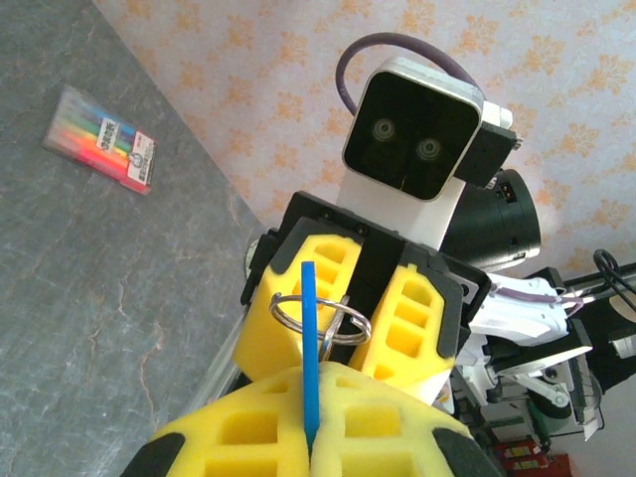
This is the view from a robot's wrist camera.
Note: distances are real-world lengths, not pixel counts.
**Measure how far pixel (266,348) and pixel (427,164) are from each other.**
about 10 cm

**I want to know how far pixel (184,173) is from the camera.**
about 64 cm

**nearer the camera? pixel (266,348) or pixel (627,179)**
pixel (266,348)

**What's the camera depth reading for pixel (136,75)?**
about 63 cm

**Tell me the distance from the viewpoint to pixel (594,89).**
about 56 cm

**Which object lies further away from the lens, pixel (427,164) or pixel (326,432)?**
pixel (427,164)

